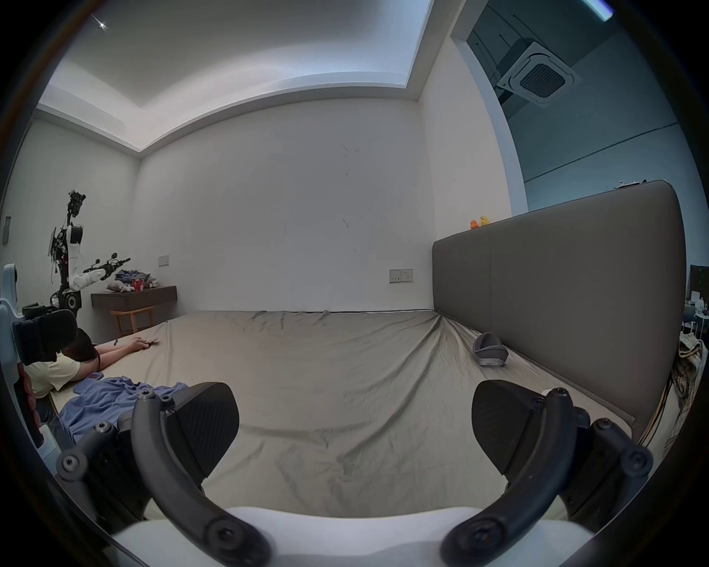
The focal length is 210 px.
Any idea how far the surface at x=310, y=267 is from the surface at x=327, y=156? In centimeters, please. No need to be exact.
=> The distance is about 89 centimeters.
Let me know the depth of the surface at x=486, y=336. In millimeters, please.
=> It's 675 millimeters away.
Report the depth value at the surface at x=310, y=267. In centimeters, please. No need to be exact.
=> 152 centimeters from the camera.
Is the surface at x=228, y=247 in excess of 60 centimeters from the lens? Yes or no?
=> yes
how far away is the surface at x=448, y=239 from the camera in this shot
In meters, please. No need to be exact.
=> Around 1.18 meters.
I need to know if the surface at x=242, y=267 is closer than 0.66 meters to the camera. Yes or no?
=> no
